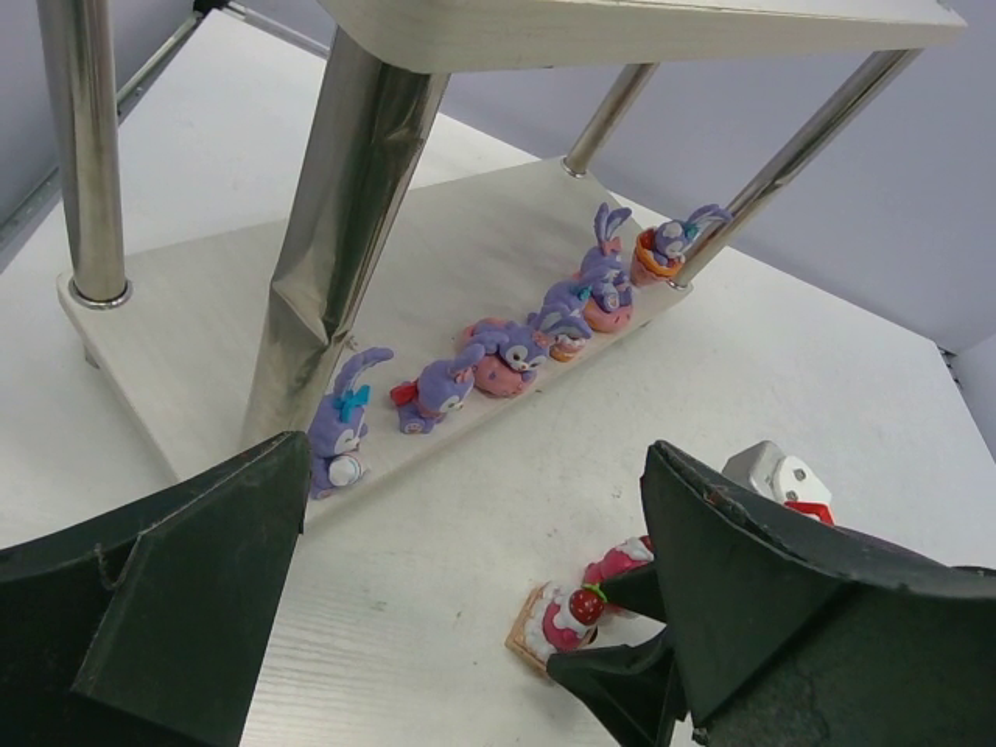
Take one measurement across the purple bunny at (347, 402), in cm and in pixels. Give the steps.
Actual size ≈ 7.7 cm
Edges: (325, 490), (361, 352)
Size in the image = √((361 − 325)² + (490 − 352)²) = 143 px
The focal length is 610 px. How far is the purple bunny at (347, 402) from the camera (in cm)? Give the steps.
Distance from the camera = focal length × actual size ÷ size in the image = 610 × 7.7 ÷ 143 = 32.8 cm
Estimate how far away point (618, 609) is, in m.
0.43
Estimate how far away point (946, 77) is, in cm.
66.1
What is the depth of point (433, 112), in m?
0.13
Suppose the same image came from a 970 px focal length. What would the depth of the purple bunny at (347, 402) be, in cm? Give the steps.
Distance from the camera = focal length × actual size ÷ size in the image = 970 × 7.7 ÷ 143 = 52.2 cm
